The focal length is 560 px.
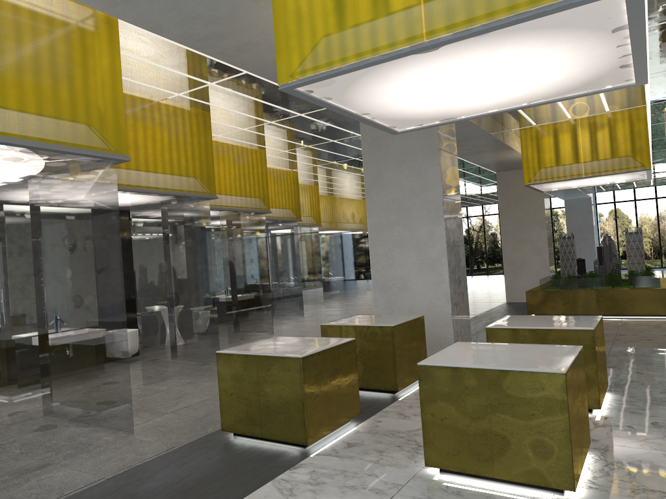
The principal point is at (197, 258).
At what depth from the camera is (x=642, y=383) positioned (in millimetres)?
8746

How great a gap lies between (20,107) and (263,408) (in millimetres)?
4688

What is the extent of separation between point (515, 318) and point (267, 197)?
9.82 meters

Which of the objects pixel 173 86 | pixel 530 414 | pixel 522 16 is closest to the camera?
pixel 522 16

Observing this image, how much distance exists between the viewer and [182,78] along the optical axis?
10.6 meters

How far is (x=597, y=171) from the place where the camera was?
16004 mm

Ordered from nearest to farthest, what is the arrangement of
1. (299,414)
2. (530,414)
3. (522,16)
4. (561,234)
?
1. (522,16)
2. (530,414)
3. (299,414)
4. (561,234)

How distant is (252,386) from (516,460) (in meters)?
2.94

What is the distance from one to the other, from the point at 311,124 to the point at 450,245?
523 centimetres

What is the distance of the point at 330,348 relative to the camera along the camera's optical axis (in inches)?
281

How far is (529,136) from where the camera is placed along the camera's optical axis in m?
17.0

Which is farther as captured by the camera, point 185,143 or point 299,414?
point 185,143

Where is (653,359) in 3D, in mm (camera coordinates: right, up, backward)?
(8491, -1900, -10363)

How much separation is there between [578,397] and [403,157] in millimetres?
7175

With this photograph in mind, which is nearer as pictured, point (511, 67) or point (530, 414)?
point (530, 414)

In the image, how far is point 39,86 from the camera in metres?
6.82

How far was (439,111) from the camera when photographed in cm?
741

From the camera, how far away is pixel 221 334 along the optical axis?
18.3 m

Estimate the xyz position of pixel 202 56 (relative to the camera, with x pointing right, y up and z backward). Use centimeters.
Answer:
(9, 347, -956)

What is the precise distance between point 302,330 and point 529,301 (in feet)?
23.4

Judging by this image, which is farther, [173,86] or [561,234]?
[561,234]

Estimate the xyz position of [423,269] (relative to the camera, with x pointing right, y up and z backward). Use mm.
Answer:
(4670, -236, -11526)

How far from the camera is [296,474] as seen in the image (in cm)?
593
